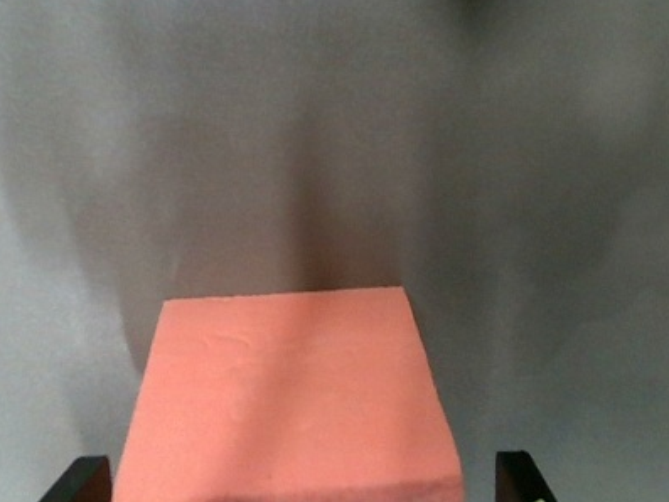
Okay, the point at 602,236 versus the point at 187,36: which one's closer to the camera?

It looks like the point at 187,36 is nearer.

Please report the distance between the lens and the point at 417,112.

Maybe 5.5 inches.

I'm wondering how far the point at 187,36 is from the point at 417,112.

roughly 2.0 inches

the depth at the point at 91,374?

About 6.5 inches.

